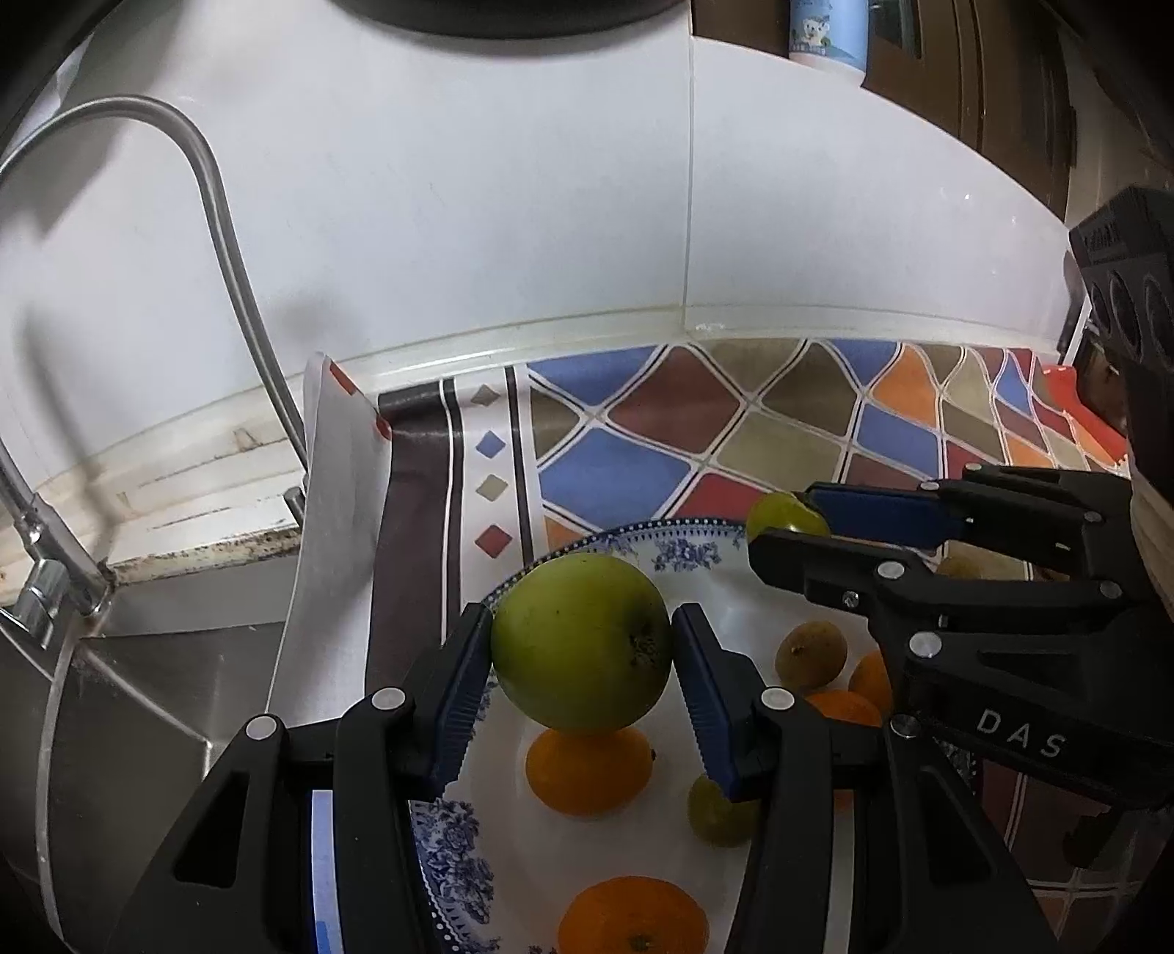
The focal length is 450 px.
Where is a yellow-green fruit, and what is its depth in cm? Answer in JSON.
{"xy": [580, 647], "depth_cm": 9.4}
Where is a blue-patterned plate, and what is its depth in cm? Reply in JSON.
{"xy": [503, 862], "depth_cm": 10.6}
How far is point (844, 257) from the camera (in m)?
0.26
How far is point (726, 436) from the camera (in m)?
0.27
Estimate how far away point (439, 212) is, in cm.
19.9
